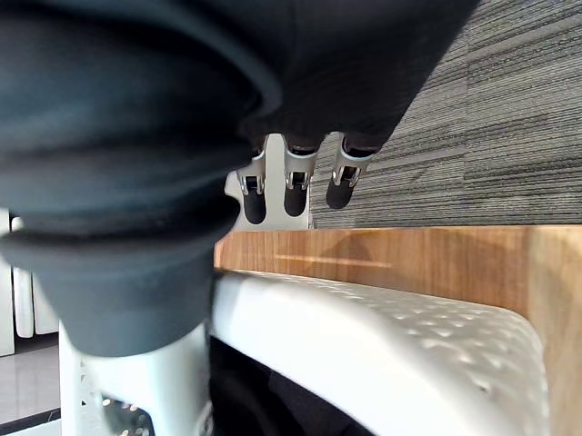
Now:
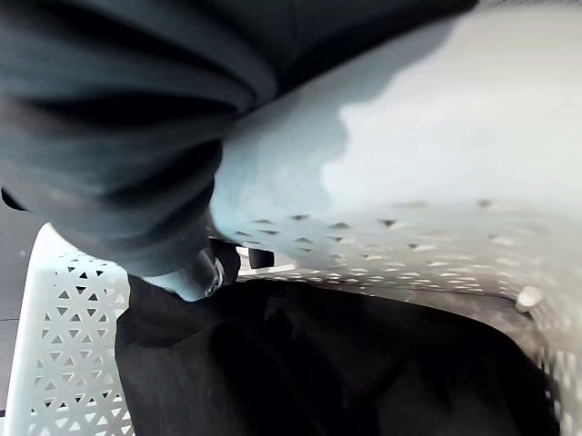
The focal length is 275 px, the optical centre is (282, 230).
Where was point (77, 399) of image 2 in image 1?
out of view
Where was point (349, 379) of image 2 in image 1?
out of view
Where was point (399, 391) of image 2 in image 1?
out of view
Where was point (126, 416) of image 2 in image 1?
out of view
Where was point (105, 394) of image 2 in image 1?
out of view
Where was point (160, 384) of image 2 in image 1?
out of view
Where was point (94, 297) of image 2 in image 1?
out of view
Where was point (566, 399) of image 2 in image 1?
out of view
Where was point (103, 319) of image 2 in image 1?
out of view
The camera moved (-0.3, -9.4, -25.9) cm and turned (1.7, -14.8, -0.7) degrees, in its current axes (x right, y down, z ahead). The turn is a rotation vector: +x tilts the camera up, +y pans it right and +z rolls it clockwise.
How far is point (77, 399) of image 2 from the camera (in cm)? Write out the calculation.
Match in image 1: out of view, so can't triangulate
Depth by eye ≈ 17.8 cm
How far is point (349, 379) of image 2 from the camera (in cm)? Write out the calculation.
Match in image 1: out of view, so can't triangulate
Depth by eye ≈ 14.4 cm
